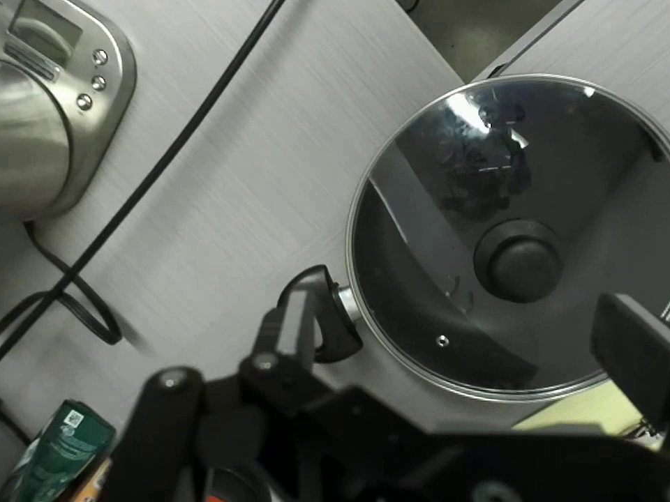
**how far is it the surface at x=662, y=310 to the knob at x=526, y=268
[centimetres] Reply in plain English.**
Going straight from the surface at x=662, y=310 to the knob at x=526, y=268 covers 12.1 cm.

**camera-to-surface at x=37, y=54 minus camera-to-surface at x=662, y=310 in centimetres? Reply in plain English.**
Taking the surface at x=662, y=310 as the reference, the surface at x=37, y=54 is farther away by 14.0 cm.

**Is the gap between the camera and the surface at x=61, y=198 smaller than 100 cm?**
yes

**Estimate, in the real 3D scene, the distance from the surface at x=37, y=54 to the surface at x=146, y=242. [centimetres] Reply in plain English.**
The actual distance between the surface at x=37, y=54 and the surface at x=146, y=242 is close to 20.7 cm.

